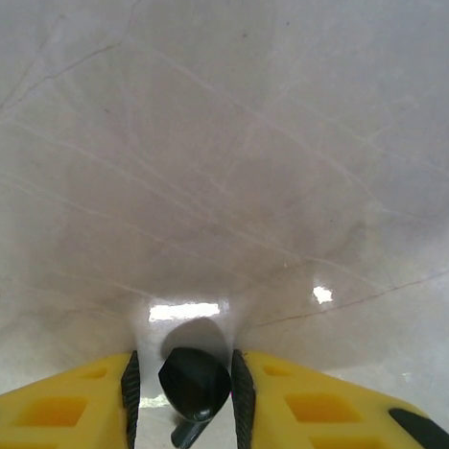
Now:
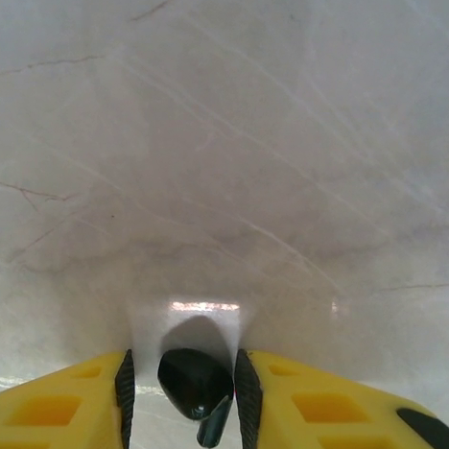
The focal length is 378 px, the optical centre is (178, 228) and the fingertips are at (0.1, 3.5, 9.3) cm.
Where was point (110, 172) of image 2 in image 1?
out of view
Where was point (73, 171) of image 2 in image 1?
out of view
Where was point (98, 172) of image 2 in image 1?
out of view
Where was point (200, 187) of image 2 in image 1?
[68, 261]
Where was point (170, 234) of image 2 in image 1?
[54, 304]
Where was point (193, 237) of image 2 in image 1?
[75, 303]
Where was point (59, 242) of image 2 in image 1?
out of view
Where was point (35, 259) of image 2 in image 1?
out of view
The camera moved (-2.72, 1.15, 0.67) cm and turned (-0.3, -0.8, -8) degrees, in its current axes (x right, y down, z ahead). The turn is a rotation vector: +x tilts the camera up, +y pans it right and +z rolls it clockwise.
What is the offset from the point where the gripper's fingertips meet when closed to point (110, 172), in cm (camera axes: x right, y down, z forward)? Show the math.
Same point in image 1: out of view, so can't triangulate
Depth by eye ~ 7.4 cm
Right of the camera = (x - centre x) * depth / focal length = (110 - 178) * 7.4 / 378 = -1.3 cm
Down from the camera = (y - centre y) * depth / focal length = (172 - 228) * 7.4 / 378 = -1.1 cm
From the fingertips = (right, down, depth) - fingertips = (-1.3, -1.1, 7.4) - (0.1, 3.5, 9.3) = (-1.4, -4.6, -1.9) cm
Between the fingers? no
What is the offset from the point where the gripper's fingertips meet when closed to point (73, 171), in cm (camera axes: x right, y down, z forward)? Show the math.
Same point in image 1: out of view, so can't triangulate
Depth by eye ~ 7.5 cm
Right of the camera = (x - centre x) * depth / focal length = (73 - 178) * 7.5 / 378 = -2.1 cm
Down from the camera = (y - centre y) * depth / focal length = (171 - 228) * 7.5 / 378 = -1.1 cm
From the fingertips = (right, down, depth) - fingertips = (-2.1, -1.1, 7.5) - (0.1, 3.5, 9.3) = (-2.2, -4.6, -1.8) cm
Between the fingers? no
